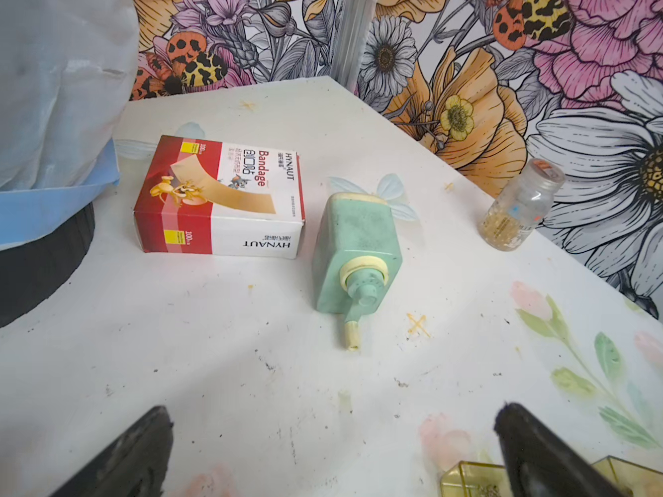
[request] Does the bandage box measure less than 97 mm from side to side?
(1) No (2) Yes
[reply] 1
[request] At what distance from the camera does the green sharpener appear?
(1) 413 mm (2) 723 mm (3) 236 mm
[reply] 3
